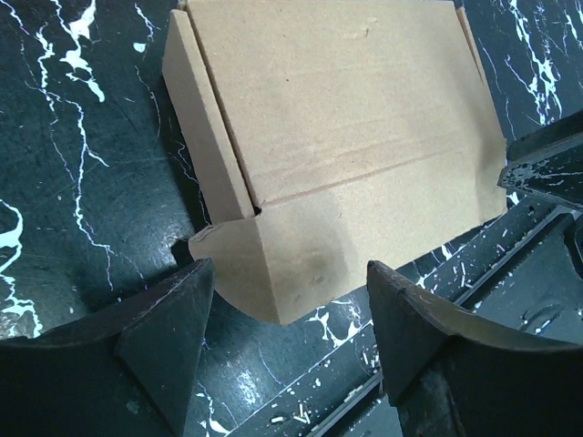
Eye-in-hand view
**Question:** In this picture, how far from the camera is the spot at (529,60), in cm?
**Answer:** 35.3 centimetres.

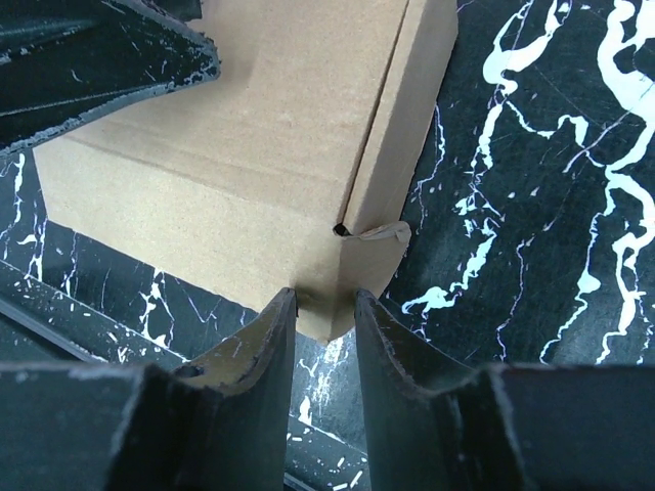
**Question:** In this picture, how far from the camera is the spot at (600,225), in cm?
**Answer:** 14.7 centimetres.

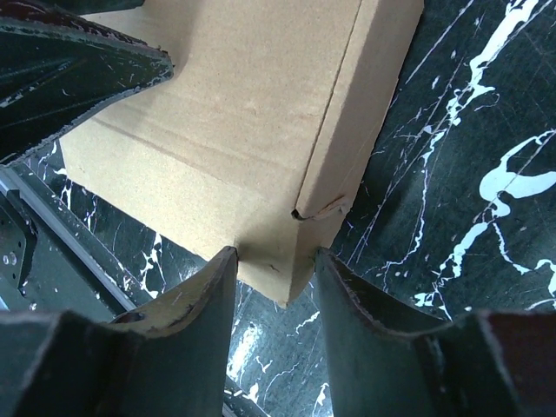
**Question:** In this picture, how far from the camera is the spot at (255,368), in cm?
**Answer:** 20.7 centimetres.

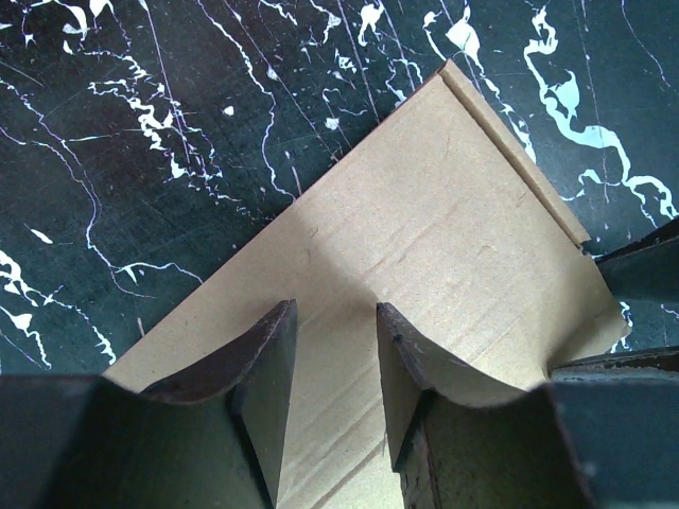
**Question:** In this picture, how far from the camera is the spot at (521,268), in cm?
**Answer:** 15.8 centimetres.

